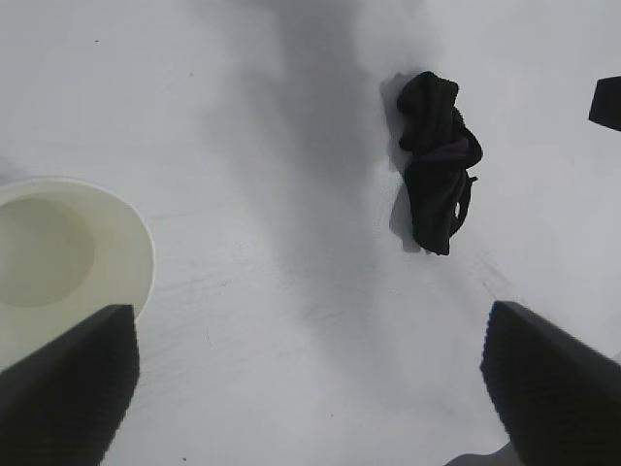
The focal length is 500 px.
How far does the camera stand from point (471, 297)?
1.407 feet

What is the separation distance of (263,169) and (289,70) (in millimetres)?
65

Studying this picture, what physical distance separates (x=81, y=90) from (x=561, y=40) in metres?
0.435

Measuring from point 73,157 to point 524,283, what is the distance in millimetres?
397

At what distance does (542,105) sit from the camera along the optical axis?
0.472 meters

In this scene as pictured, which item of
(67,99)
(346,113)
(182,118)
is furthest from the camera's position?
(346,113)

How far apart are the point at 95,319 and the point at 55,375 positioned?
2.2cm

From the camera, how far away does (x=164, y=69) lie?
10.64 inches

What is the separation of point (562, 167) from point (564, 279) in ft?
0.371

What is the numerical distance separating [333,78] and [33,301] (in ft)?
0.717

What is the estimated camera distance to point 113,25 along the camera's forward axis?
25.4 cm

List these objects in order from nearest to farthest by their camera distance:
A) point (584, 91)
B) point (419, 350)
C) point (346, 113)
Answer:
point (346, 113) → point (419, 350) → point (584, 91)

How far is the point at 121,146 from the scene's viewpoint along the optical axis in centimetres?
26.0

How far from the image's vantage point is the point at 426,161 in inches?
14.23

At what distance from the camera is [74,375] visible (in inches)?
3.64

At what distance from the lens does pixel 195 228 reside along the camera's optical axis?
0.285m

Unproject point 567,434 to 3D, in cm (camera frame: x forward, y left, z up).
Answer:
(9.1, -4.5, -3.9)

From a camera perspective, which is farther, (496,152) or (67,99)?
(496,152)

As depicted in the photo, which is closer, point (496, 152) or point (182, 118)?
point (182, 118)

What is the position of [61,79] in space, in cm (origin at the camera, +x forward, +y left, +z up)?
(24.2, 12.2, 6.8)

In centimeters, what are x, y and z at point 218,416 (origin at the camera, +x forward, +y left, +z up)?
(30.0, 5.8, -11.7)

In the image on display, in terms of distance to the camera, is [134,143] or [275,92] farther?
[275,92]

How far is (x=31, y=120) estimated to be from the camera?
0.236 metres
